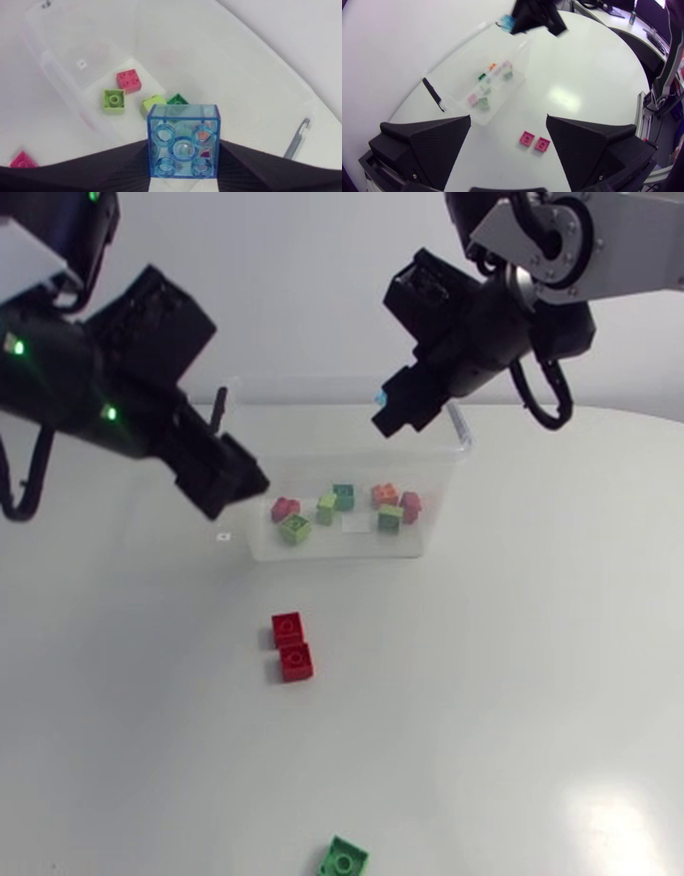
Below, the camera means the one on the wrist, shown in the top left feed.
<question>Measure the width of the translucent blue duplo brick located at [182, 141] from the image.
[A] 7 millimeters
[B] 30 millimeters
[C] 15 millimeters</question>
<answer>B</answer>
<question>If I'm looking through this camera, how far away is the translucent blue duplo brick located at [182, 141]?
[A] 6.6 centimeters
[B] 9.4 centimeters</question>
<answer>B</answer>
